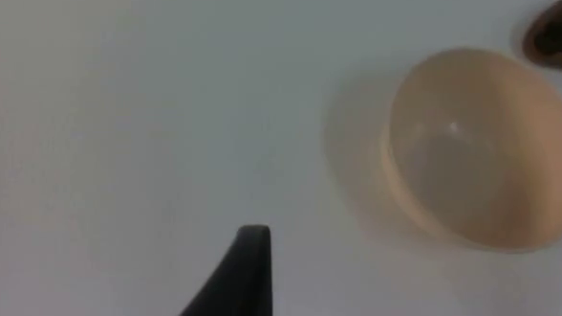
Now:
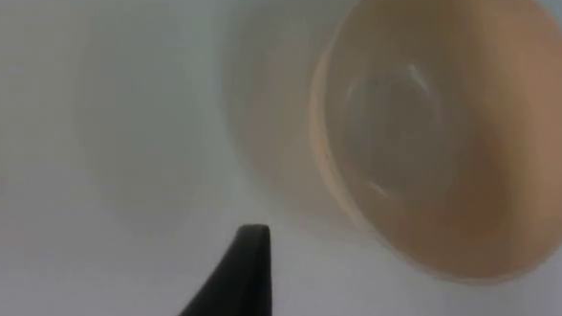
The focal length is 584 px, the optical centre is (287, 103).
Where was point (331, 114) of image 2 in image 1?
[397, 152]
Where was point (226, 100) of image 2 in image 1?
[324, 131]
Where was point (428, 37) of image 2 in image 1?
[472, 109]
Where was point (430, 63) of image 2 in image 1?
[474, 129]
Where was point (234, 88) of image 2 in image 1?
[330, 124]
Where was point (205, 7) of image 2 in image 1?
[316, 73]
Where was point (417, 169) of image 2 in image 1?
[461, 200]
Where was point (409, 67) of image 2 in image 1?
[457, 130]
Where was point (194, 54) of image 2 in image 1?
[306, 100]
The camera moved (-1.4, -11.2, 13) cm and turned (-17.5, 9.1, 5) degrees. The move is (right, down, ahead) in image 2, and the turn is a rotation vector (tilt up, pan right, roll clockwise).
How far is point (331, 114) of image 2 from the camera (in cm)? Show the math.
In image 1: (397, 152)
Lens distortion: small
With the camera's turn undone = (397, 152) rotated by (17.5, -9.1, -5) degrees = (300, -34)
Parallax in y = -34 - 114 = -148 px
Pixels from centre = -34 - 103 = -137 px
Depth = (focal length * move down - pixels from centre * move ahead) / parallax = (584 * (-11.2) - (-137) * 13) / (-148) = (-6540.8 - (-1781)) / (-148) = -4759.8 / (-148) = 32.2 cm
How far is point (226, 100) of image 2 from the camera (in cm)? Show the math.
In image 1: (324, 131)
Lens distortion: small
With the camera's turn undone = (324, 131) rotated by (17.5, -9.1, -5) degrees = (224, -50)
Parallax in y = -50 - 100 = -150 px
Pixels from centre = -50 - 103 = -153 px
Depth = (focal length * move down - pixels from centre * move ahead) / parallax = (584 * (-11.2) - (-153) * 13) / (-150) = (-6540.8 - (-1989)) / (-150) = -4551.8 / (-150) = 30.3 cm
